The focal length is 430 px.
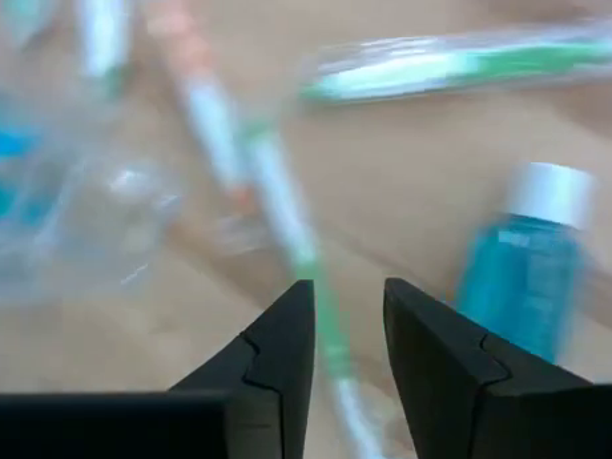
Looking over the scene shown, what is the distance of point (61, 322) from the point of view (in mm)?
219

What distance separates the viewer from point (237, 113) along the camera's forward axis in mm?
203

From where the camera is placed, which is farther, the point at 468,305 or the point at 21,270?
the point at 21,270

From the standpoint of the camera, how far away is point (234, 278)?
19.8 cm

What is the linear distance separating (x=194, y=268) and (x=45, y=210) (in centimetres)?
9.2

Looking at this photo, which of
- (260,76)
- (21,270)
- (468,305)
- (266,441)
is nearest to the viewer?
(266,441)

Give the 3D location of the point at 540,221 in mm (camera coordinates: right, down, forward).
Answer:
(83, -3, 151)

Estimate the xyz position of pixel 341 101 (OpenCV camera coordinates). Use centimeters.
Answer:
(1.6, -5.7, 19.2)

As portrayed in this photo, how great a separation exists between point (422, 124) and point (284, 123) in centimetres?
6.1

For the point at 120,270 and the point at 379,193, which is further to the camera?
the point at 120,270

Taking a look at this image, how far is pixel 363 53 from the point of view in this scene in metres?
0.191

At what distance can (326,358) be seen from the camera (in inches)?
7.15

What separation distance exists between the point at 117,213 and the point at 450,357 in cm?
18.8

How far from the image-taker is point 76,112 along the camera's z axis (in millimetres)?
227

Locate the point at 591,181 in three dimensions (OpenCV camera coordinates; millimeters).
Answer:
(110, -19, 163)

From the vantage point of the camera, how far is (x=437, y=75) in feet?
0.576

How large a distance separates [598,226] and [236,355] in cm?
15.5

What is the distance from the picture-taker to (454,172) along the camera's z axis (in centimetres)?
17.7

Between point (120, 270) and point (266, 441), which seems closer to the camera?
point (266, 441)

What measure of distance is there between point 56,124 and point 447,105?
0.198 m

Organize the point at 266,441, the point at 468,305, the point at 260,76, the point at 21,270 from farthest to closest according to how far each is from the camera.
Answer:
the point at 21,270 → the point at 260,76 → the point at 468,305 → the point at 266,441

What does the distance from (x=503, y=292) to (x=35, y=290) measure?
0.224m

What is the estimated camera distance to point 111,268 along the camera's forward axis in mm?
214
